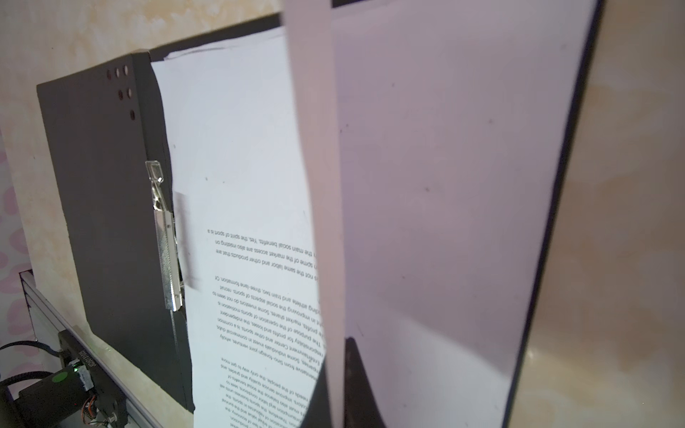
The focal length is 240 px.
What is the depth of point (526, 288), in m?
0.09
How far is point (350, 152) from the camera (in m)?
0.11
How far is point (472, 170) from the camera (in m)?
0.09
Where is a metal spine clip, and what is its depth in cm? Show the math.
Position in the image: (162, 214)
Endpoints: (155, 160), (176, 310)
Apparent size = √((176 − 155)² + (310 − 160)²) = 151 px
Physical size ≈ 10.7 cm
Depth = focal length × physical size / apparent size = 240 × 10.7 / 151 = 17.0 cm
